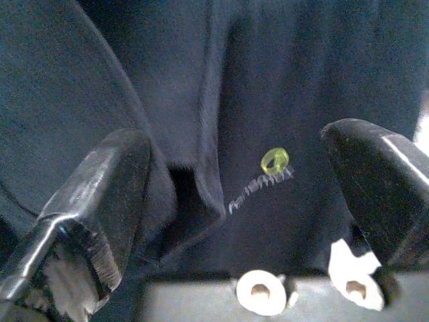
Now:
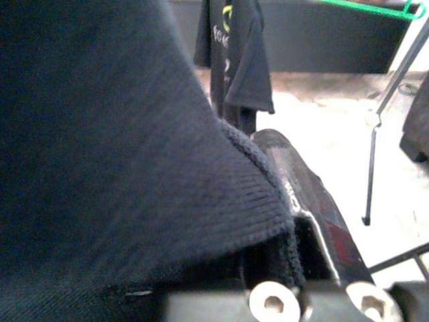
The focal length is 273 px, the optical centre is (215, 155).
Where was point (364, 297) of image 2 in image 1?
on the gripper
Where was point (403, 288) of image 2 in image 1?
on the gripper
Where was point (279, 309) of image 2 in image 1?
moved
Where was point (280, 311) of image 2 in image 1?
moved
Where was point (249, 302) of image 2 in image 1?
on the gripper
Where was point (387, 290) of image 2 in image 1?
on the gripper
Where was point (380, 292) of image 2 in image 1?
on the gripper
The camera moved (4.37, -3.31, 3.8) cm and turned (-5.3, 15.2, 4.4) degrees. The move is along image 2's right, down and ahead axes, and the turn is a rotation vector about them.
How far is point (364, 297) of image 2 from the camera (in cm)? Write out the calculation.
In image 1: it moves with the camera, so can't triangulate
Depth by eye: about 5.8 cm
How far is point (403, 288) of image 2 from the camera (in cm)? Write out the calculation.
In image 1: it moves with the camera, so can't triangulate
Depth by eye: about 6.1 cm
